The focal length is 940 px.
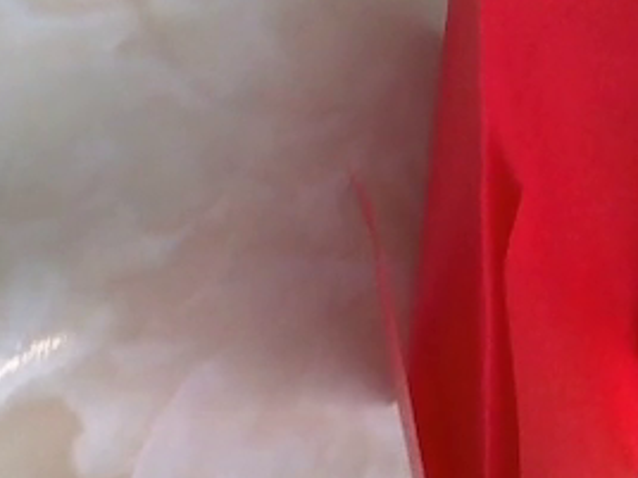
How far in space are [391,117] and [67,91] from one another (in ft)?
0.28

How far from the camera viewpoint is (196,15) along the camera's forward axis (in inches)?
8.86

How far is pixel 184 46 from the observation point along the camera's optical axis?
0.22 meters

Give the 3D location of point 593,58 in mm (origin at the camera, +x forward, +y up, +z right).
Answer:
(199, 39, 59)

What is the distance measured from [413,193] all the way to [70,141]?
0.09 meters

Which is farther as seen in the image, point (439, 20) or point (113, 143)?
point (439, 20)

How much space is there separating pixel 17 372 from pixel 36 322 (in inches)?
0.43

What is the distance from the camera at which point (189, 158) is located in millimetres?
219

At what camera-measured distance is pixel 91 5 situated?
0.700ft

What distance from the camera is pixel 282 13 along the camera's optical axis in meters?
0.24

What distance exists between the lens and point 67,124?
20.7cm

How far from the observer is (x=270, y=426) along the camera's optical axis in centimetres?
21.8

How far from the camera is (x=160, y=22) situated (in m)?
0.22

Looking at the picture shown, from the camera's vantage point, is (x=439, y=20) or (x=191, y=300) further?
(x=439, y=20)

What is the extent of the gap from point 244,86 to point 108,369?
75 mm

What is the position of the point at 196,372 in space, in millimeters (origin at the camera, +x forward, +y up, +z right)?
(212, -30, -28)

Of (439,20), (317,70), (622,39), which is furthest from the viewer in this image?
(439,20)

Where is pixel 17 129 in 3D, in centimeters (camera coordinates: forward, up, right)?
(20.2, 2.4, -6.5)

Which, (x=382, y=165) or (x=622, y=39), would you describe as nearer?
(x=622, y=39)

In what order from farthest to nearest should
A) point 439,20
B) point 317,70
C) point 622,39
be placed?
point 439,20 → point 317,70 → point 622,39

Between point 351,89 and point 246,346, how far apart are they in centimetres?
7.2

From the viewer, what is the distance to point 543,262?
182 millimetres
